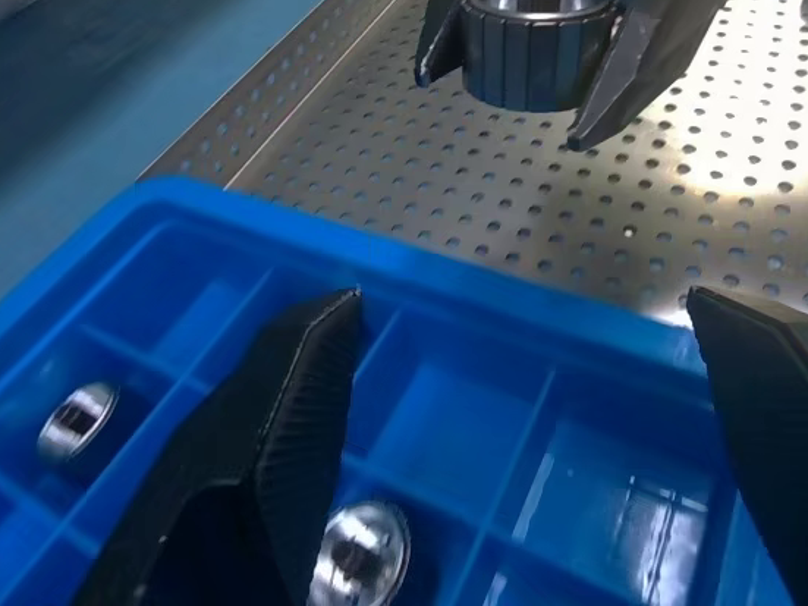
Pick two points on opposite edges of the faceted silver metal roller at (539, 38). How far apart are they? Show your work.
True size ≈ 3.5 cm
Edges: (465, 38), (609, 38)
Size in the image = 609 - 465 = 144 px
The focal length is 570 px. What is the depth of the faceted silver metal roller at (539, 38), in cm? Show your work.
Depth = focal length · true size / size in the image = 570 · 3.5 / 144 = 13.9 cm
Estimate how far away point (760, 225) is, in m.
0.249
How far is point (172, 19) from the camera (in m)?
0.479
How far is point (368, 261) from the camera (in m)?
0.195
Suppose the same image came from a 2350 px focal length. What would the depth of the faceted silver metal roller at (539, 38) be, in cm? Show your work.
Depth = focal length · true size / size in the image = 2350 · 3.5 / 144 = 57.1 cm
